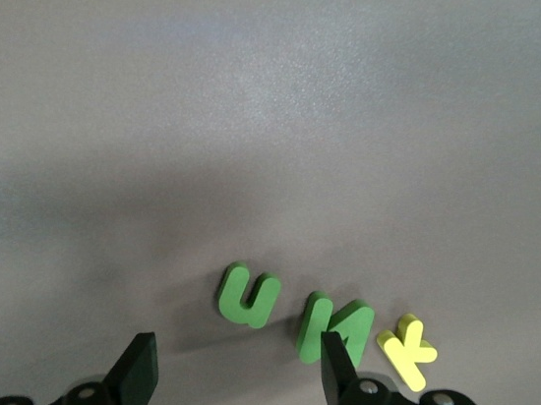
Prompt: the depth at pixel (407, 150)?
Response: Approx. 16.5 centimeters.

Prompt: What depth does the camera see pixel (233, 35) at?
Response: Approx. 14.7 centimeters.

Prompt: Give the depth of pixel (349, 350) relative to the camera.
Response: Approx. 17.0 centimeters.

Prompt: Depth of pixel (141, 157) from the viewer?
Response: Approx. 14.8 centimeters.

